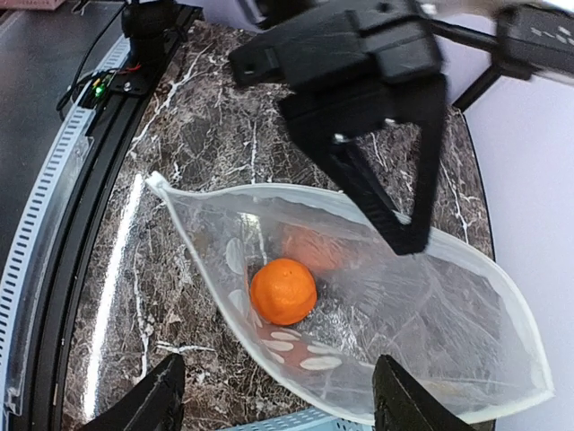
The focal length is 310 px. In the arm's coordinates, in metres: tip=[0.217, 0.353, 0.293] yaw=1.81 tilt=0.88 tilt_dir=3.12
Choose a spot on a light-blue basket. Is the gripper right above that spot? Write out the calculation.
Light-blue basket: pixel (311, 419)
Where the gripper would land: (212, 345)
Error right in the image ≈ 0.103 m
Error up in the image ≈ -0.085 m
Image right, in the arm's axes = (cos(yaw), sin(yaw)) = (cos(1.81), sin(1.81)) = (-0.237, 0.972)
Image up, in the arm's axes = (-sin(yaw), cos(yaw)) = (-0.972, -0.237)
Move = error right × image right + error up × image up = 0.103 × (-0.237, 0.972) + (-0.085) × (-0.972, -0.237) = (0.058, 0.120) m
New position = tip + move = (0.217, 0.353) + (0.058, 0.120) = (0.275, 0.473) m
Length of the move = √(0.058² + 0.120²) = 0.133 m
Lined up (within 0.02 m)? 0.133 ≥ 0.02, so no
